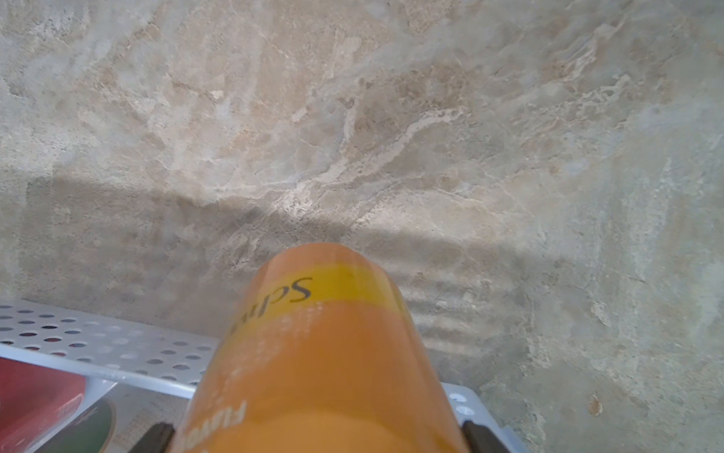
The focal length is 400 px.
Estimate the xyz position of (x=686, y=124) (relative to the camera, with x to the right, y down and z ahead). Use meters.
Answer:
(0.179, -0.054, 0.247)

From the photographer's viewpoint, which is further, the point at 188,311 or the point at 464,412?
the point at 188,311

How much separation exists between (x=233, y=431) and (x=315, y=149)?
202 mm

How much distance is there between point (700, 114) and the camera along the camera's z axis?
24.7 cm

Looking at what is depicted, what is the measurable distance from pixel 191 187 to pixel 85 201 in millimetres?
76

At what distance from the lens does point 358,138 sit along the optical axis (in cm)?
24.9

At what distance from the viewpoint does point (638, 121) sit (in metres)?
0.247

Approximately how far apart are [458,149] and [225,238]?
154 millimetres

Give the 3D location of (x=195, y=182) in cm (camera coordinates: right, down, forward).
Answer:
(-10.9, -2.6, 25.2)

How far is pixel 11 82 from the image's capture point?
0.248 metres

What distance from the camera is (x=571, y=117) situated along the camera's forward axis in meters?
0.247

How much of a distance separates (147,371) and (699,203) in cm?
30.5

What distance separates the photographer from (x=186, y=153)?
0.821 feet

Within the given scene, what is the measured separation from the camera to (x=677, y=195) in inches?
9.84

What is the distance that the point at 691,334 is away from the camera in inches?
10.06

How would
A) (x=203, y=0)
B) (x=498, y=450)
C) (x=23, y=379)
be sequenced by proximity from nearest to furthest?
1. (x=498, y=450)
2. (x=23, y=379)
3. (x=203, y=0)

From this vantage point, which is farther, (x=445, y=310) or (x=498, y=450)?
(x=445, y=310)

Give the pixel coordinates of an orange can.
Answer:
[318,359]
